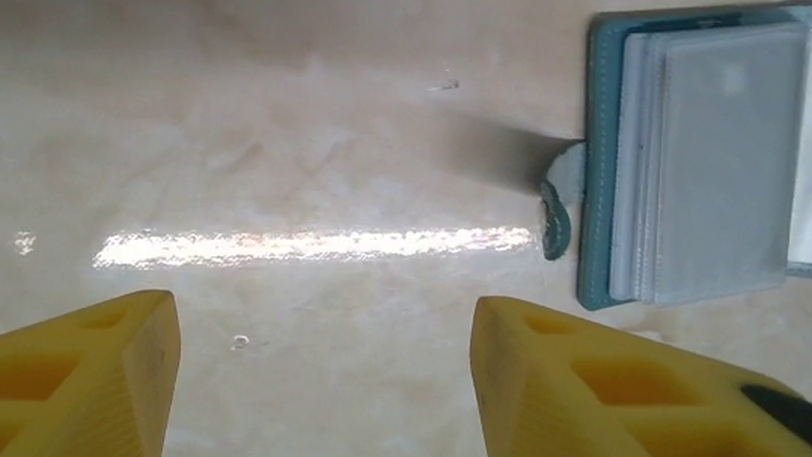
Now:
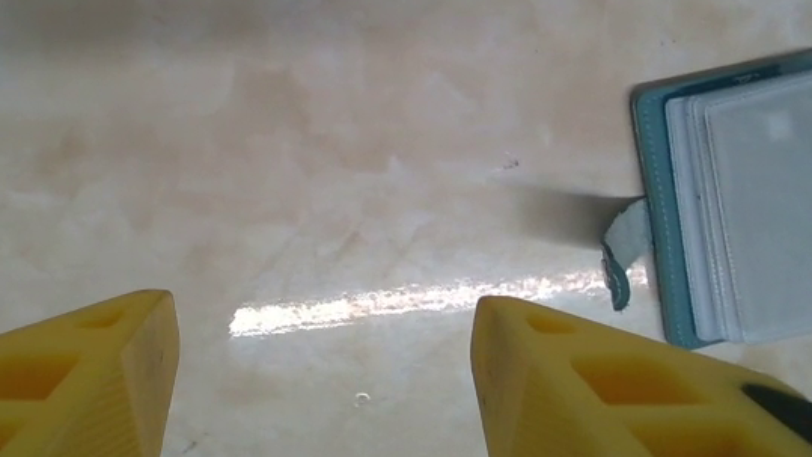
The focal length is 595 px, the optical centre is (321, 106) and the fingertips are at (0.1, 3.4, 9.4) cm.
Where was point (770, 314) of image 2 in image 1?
[685, 277]
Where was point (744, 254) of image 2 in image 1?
[675, 213]
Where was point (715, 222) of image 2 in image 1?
[653, 176]
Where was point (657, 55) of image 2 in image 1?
out of view
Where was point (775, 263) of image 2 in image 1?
[700, 224]
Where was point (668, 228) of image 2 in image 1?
[603, 177]
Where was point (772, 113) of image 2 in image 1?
[730, 64]
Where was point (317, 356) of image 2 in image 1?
[192, 289]
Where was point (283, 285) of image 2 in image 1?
[159, 199]
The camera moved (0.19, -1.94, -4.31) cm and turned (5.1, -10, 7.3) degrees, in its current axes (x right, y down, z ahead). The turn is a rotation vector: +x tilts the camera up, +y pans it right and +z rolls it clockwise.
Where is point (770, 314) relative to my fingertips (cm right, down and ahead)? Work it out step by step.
In image 1: (685, 277)
Lens distortion: small
Corrected for the turn = (685, 277) rotated by (-5.1, 10, -7.3) degrees = (888, 301)
Disparity in x = 888 - 770 = 118 px
Pixels from centre = 888 - 321 = 567 px
Depth = (focal length * move right - pixels from centre * move ahead) / disparity = (595 * 0.19 - 567 * (-4.31)) / 118 = (113.05 - (-2443.77)) / 118 = 2556.82 / 118 = 21.7 cm
Right of the camera ~ 16.7 cm
Down from the camera ~ 7.7 cm
From the fingertips = (right, down, depth) - fingertips = (16.7, 7.7, 21.7) - (0.1, 3.4, 9.4) = (16.6, 4.3, 12.3) cm
Between the fingers? no
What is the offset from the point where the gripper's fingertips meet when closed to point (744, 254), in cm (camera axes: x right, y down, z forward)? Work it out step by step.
In image 1: (675, 213)
Lens distortion: small
Corrected for the turn = (675, 213) rotated by (-5.1, 10, -7.3) degrees = (859, 227)
Disparity in x = 859 - 744 = 115 px
Pixels from centre = 859 - 321 = 538 px
Depth = (focal length * move right - pixels from centre * move ahead) / disparity = (595 * 0.19 - 538 * (-4.31)) / 115 = (113.05 - (-2318.78)) / 115 = 2431.83 / 115 = 21.1 cm
Right of the camera ~ 15.3 cm
Down from the camera ~ 5.3 cm
From the fingertips = (right, down, depth) - fingertips = (15.3, 5.3, 21.1) - (0.1, 3.4, 9.4) = (15.2, 1.9, 11.7) cm
Between the fingers? no
